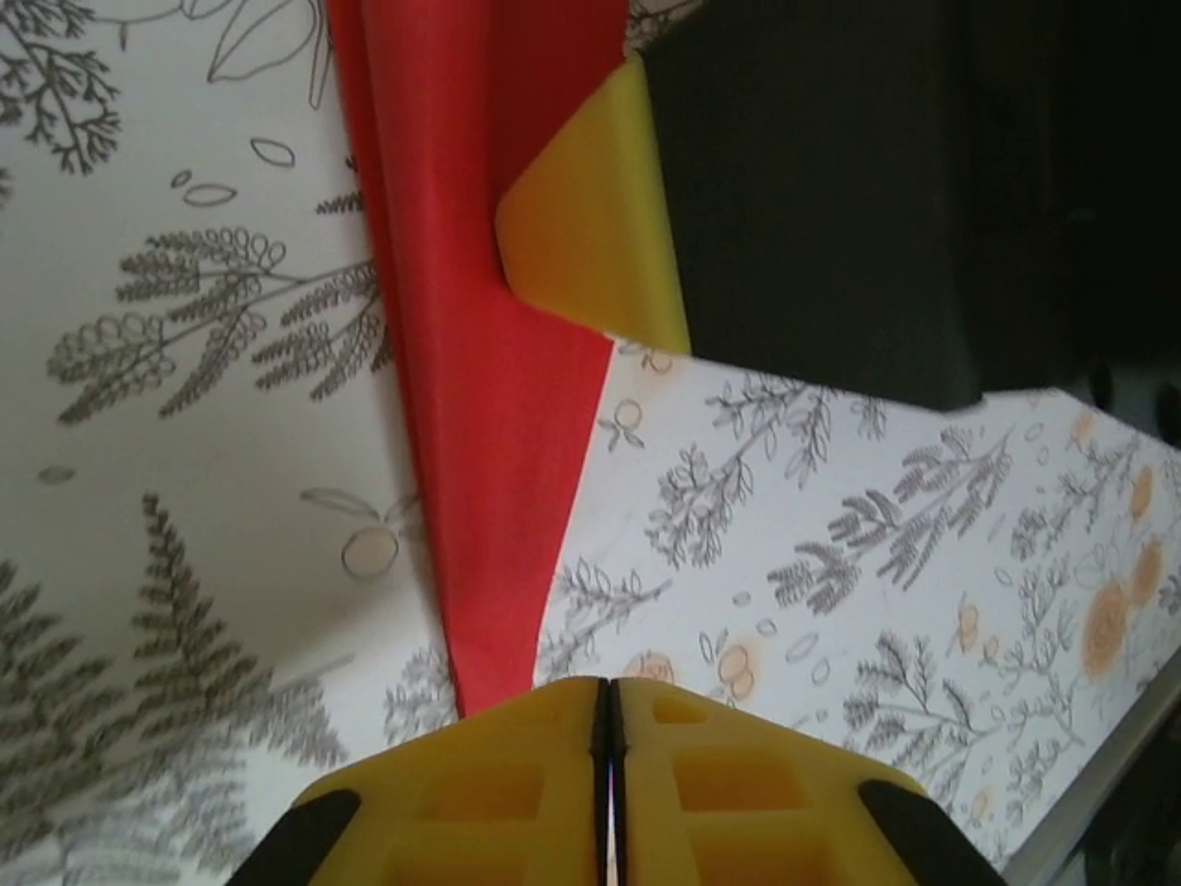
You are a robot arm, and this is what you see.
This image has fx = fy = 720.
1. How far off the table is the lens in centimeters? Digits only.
10.8
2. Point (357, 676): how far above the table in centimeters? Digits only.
0.0
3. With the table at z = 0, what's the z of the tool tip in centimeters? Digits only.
3.6
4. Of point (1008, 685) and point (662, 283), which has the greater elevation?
point (662, 283)
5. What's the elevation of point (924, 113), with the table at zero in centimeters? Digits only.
6.3
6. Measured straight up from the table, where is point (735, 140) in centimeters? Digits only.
4.7
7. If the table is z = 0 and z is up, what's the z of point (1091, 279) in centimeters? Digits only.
7.1
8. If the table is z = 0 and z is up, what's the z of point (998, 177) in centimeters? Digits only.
6.5
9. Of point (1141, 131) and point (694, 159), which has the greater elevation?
point (1141, 131)
